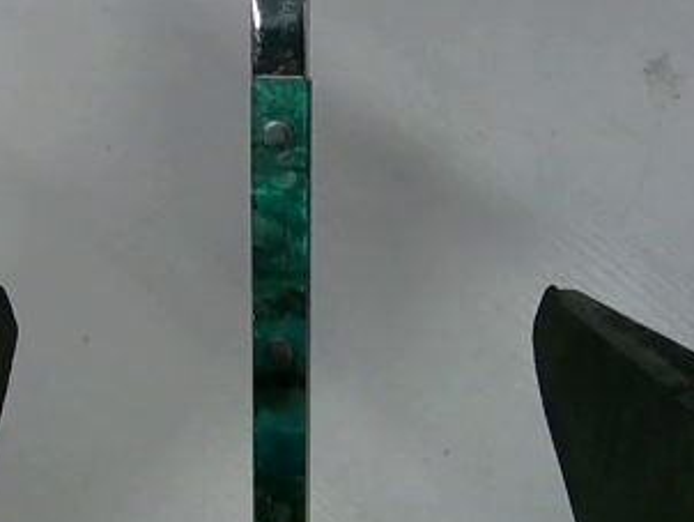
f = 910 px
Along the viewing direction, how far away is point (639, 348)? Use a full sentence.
Point (639, 348) appears at a camera distance of 115 millimeters.
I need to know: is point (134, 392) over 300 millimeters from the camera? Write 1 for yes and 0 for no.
1
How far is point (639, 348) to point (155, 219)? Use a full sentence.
The Euclidean distance from point (639, 348) to point (155, 219) measures 329 millimeters.
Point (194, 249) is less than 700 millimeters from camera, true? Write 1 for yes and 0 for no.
1
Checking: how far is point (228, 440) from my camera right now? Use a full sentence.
Measured from the camera, point (228, 440) is 389 millimeters away.
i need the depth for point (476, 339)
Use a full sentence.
Relative to the camera, point (476, 339) sits at a depth of 368 millimeters.
